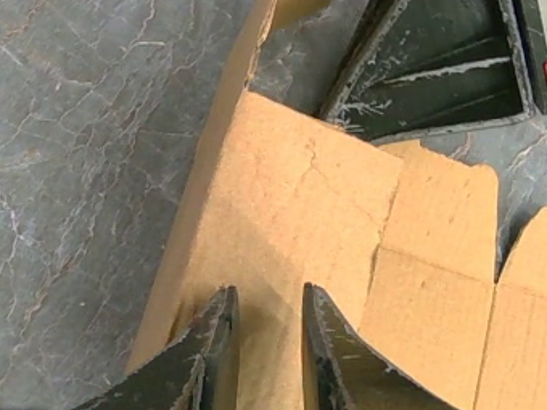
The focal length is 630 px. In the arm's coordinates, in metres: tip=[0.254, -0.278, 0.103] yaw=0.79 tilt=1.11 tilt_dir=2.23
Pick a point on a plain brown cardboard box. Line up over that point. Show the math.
Plain brown cardboard box: at (290, 201)
Where the gripper would land: (260, 308)
Gap right in the image ≈ 0.007 m
Gap up in the image ≈ 0.027 m
Image right, in the arm's axes = (cos(yaw), sin(yaw)) = (cos(0.79), sin(0.79)) = (0.704, 0.710)
Image up, in the arm's axes = (-sin(yaw), cos(yaw)) = (-0.710, 0.704)
Move = gap right × image right + gap up × image up = 0.007 × (0.704, 0.710) + 0.027 × (-0.710, 0.704) = (-0.014, 0.024) m
New position = tip + move = (0.254, -0.278) + (-0.014, 0.024) = (0.240, -0.254) m
Length of the move = √((-0.014)² + 0.024²) = 0.028 m
Lined up already (within 0.02 m)? 0.028 ≥ 0.02, so no
